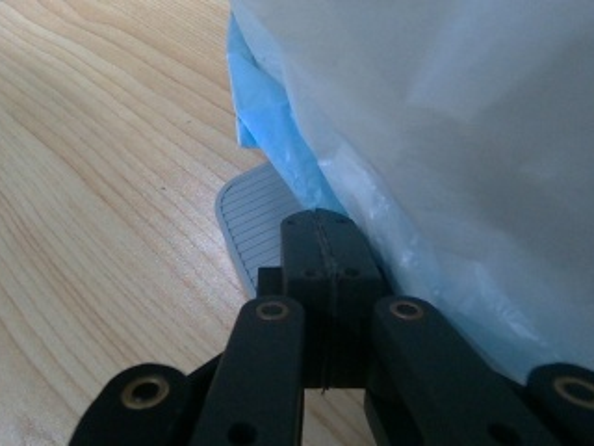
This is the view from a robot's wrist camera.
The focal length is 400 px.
* **sensor-to-pixel (216,288) distance:** 12.7 cm
* **pixel (99,331) / the grey ribbed pedal @ (245,218) distance:** 5.7 cm
* **pixel (179,251) depth:** 13.5 cm
* **3D distance between pixel (199,391) and pixel (216,288):** 6.7 cm
